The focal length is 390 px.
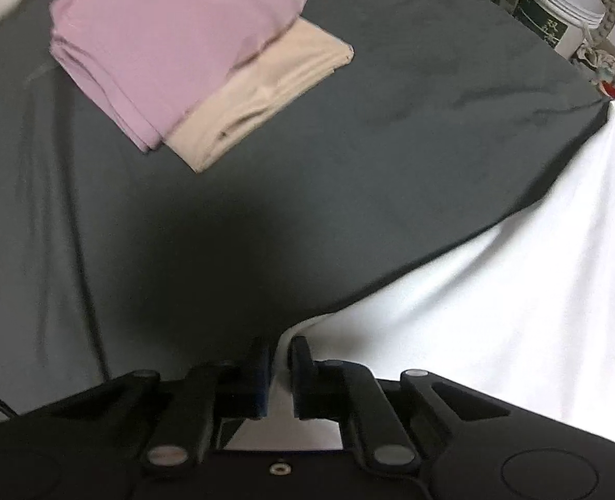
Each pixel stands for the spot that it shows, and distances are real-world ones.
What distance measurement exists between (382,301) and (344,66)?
0.144 metres

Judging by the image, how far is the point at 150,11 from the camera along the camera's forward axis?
17.3 cm

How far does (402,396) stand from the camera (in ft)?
0.272

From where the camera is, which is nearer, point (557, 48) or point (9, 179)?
point (9, 179)

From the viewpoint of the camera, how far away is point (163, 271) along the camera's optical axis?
0.577 ft

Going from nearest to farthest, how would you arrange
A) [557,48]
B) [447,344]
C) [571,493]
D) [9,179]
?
1. [571,493]
2. [447,344]
3. [9,179]
4. [557,48]

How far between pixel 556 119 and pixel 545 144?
0.030 m

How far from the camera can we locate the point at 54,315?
6.49 inches

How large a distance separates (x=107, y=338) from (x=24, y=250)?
0.259 ft

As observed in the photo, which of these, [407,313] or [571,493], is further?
[407,313]

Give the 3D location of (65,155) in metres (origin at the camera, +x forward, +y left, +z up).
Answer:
(0.197, 0.147, 0.059)

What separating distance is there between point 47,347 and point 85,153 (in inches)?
4.49

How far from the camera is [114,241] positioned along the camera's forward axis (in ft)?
0.589

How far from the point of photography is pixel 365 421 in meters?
0.066

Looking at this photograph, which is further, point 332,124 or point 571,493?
point 332,124

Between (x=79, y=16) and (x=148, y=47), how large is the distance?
2.60 inches

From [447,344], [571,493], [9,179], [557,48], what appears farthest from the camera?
[557,48]

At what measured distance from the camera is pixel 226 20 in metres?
0.175

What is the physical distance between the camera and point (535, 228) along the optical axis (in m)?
0.176

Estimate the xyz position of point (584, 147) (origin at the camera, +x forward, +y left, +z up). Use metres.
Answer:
(0.194, -0.178, 0.065)

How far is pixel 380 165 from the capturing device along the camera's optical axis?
0.196 meters

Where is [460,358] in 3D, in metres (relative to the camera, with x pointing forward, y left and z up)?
(0.160, -0.070, -0.048)
